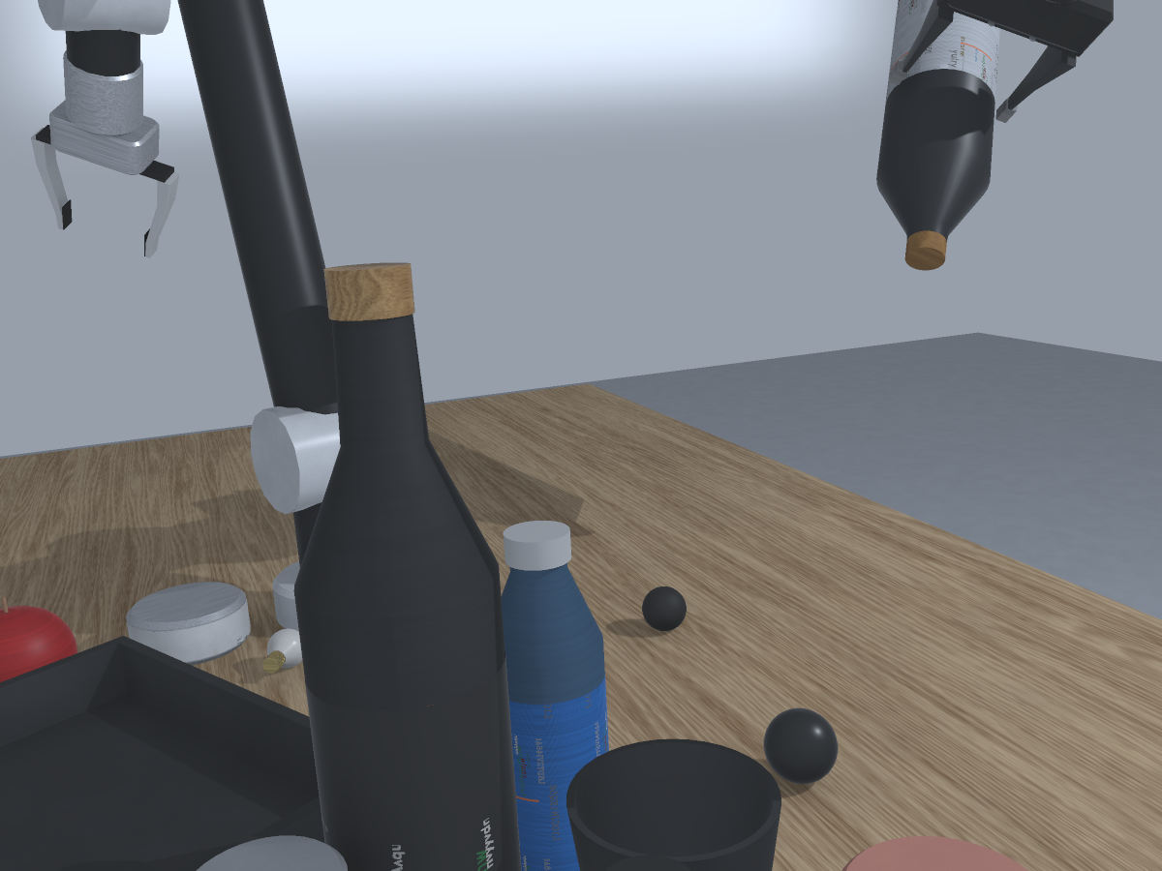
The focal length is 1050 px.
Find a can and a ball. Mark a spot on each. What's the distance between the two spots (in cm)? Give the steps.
Can: at (192, 620), depth ≈ 75.3 cm
Ball: at (801, 745), depth ≈ 55.7 cm
Gap in the image plane ≈ 39.6 cm
Depth gap = 75.3 - 55.7 = 19.6 cm
Total distance = √(gap in the image plane² + depth gap²) = √(39.6² + 19.6²) = 44.2 cm
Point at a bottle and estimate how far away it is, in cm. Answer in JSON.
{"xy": [549, 688], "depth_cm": 45.9}
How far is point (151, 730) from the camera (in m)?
0.664
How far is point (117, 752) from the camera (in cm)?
63.9
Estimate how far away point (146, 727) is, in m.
0.668
